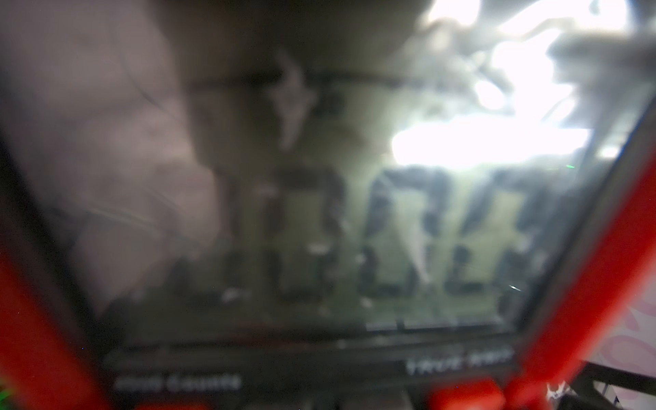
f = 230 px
<question>How far does the camera sit from the surface at (303, 384)?</question>
<answer>approximately 0.063 m</answer>
